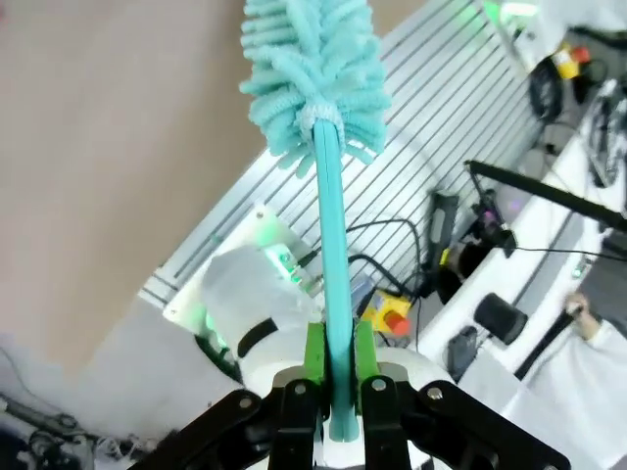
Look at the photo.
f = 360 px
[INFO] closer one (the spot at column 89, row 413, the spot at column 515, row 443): the spot at column 515, row 443
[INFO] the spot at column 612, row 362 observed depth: 84.5 cm
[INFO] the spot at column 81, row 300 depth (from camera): 33.3 cm
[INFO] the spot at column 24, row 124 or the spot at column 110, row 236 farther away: the spot at column 110, row 236
